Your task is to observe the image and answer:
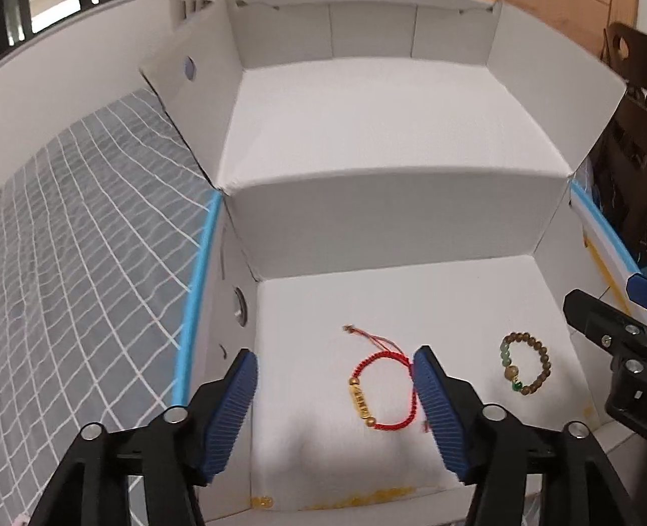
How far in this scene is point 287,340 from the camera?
10.59 inches

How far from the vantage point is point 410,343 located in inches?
10.17

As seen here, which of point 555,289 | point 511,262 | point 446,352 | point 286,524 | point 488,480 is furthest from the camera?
point 511,262

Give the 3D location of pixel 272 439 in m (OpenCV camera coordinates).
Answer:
(-0.041, 0.138, 0.211)

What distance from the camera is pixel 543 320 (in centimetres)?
25.9

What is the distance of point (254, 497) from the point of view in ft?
0.589

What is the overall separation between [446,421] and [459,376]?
0.186 metres

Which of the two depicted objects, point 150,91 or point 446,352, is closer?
point 446,352

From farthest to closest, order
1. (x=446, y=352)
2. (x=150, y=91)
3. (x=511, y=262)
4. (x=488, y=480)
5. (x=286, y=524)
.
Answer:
(x=150, y=91) > (x=511, y=262) > (x=446, y=352) > (x=286, y=524) > (x=488, y=480)

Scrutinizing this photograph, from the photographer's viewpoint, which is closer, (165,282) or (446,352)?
(446,352)

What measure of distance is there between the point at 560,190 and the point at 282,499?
0.375 m

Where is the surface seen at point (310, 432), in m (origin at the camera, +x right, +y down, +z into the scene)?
(-0.011, 0.131, 0.214)

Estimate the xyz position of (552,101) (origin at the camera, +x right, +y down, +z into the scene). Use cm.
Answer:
(24.2, -17.8, 22.8)

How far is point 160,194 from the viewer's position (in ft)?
1.536

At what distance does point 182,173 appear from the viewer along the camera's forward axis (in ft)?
1.660

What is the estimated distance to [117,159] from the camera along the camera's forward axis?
23.55 inches

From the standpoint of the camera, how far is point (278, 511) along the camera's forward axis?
0.563 ft

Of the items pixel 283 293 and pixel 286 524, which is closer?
pixel 286 524

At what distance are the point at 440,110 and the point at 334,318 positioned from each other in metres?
0.233

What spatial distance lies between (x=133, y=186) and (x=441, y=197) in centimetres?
53.6

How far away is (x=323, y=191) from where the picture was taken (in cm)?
23.7

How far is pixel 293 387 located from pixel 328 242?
13.1 cm

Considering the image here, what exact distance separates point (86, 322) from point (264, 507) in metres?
0.295
